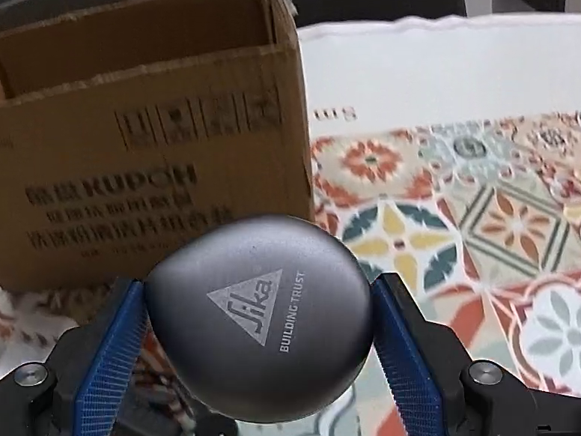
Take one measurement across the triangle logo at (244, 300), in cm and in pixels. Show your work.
True span ≈ 1.5 cm
Edges: (209, 292), (273, 308)
Span in pixels = sqrt((273 - 209)^2 + (308 - 292)^2) = 66 px
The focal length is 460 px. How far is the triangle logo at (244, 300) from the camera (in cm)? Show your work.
Distance = focal length * true span / span in pixels = 460 * 1.5 / 66 = 10.5 cm
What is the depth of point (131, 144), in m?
0.230
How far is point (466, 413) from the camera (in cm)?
6.4
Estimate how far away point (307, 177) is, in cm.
25.5
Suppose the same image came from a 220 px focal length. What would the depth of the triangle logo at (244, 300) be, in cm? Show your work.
Distance = focal length * true span / span in pixels = 220 * 1.5 / 66 = 5.0 cm
